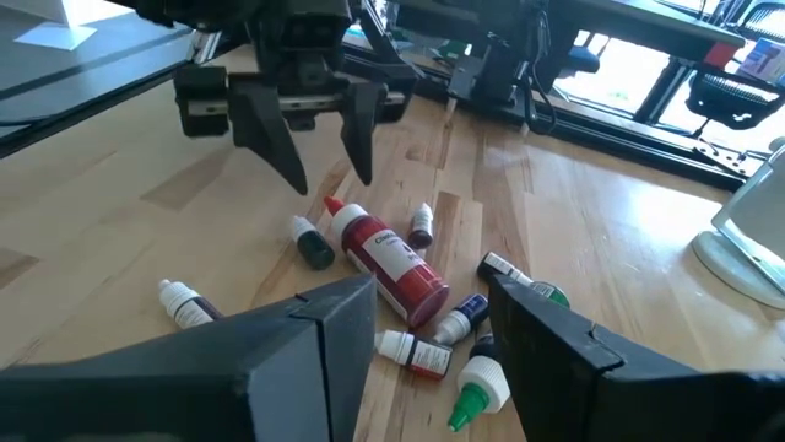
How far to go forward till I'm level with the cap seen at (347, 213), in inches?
6.7 inches ahead.
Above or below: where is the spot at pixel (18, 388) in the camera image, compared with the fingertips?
The spot at pixel (18, 388) appears below the fingertips in the camera image.
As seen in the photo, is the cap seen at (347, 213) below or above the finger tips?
In the photo, the cap seen at (347, 213) is above the finger tips.
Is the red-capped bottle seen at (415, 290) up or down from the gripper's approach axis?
The gripper should go down.
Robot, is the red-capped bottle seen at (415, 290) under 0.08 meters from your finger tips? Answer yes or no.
No
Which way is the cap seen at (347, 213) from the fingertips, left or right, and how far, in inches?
1.9 inches left, roughly.
